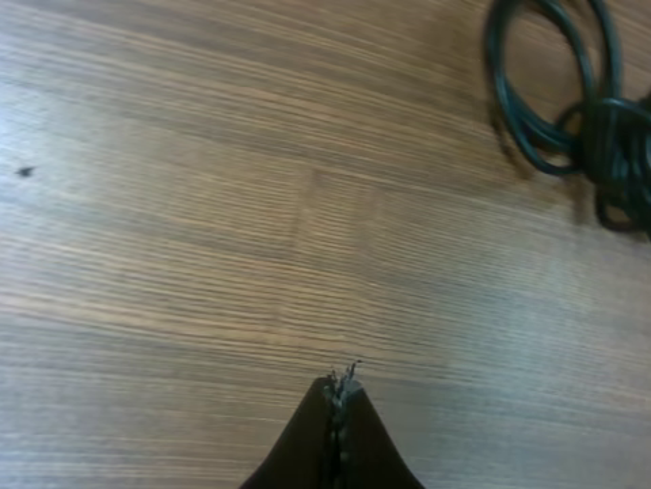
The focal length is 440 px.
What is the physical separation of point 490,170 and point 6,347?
0.861 feet

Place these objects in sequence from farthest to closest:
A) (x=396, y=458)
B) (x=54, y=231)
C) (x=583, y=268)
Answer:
(x=583, y=268), (x=54, y=231), (x=396, y=458)

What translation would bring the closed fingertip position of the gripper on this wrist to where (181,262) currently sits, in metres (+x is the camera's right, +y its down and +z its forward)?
(-0.073, -0.025, 0.123)

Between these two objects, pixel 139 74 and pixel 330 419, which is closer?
pixel 330 419

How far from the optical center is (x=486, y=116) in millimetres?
250

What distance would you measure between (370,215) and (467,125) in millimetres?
77

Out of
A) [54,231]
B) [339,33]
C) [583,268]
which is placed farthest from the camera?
[583,268]

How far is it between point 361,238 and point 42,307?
15.6 centimetres

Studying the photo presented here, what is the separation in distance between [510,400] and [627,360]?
93 mm

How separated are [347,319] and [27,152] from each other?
0.171 meters

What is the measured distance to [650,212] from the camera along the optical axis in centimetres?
23.8

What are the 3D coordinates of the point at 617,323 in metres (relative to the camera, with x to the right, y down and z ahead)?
(0.195, 0.053, 0.283)

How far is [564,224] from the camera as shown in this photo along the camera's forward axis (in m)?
0.268

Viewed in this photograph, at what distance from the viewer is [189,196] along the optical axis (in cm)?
21.7

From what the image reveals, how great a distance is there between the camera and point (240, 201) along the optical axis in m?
0.223

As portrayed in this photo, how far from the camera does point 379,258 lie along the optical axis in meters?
0.241

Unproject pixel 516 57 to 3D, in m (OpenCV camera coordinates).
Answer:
(0.112, -0.109, 0.252)

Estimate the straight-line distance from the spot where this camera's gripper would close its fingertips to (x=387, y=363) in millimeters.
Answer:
159

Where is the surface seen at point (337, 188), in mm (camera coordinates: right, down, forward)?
(6, -30, 233)

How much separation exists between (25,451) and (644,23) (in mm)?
424

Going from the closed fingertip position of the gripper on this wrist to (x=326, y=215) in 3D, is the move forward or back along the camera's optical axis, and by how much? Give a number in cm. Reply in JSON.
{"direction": "forward", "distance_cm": 13.8}

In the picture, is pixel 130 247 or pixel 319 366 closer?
pixel 130 247

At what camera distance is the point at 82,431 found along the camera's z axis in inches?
8.41

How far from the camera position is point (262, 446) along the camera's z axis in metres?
0.234

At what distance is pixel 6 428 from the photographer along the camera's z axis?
206mm

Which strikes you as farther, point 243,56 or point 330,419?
point 243,56

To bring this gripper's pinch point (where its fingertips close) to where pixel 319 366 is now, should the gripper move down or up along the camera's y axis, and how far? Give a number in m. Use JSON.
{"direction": "down", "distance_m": 0.032}
